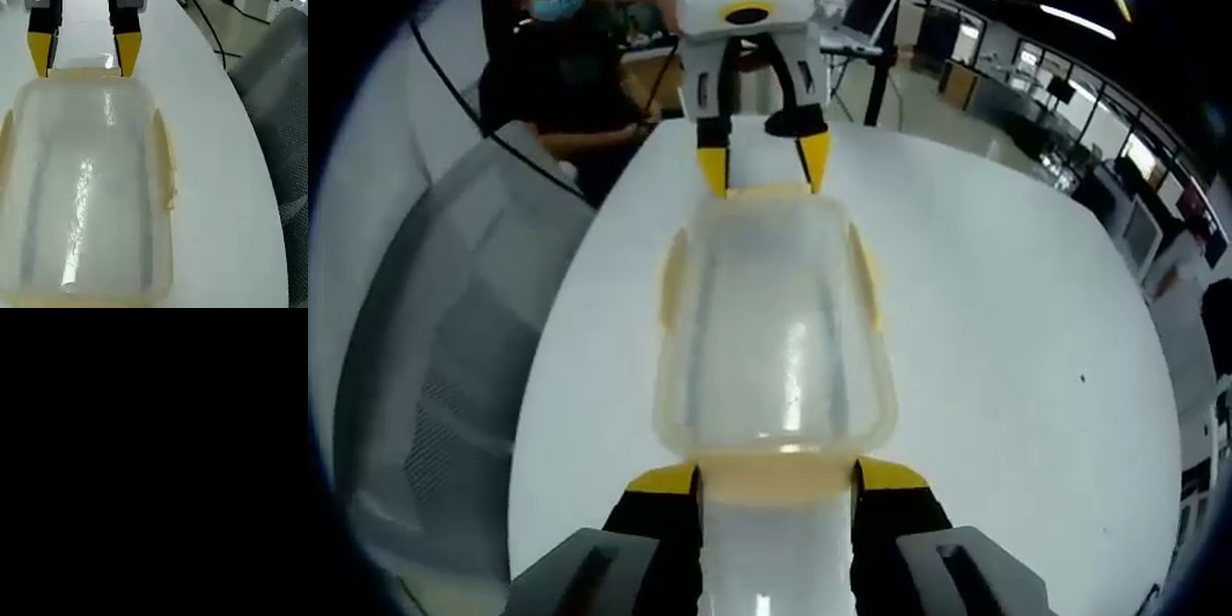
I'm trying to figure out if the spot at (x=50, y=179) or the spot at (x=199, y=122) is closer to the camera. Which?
the spot at (x=50, y=179)
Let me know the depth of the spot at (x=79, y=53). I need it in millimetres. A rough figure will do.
370 mm
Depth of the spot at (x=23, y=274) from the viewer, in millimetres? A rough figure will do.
137 mm
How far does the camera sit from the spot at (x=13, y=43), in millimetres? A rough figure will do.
389 mm
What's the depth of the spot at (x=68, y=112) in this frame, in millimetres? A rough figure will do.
201 mm
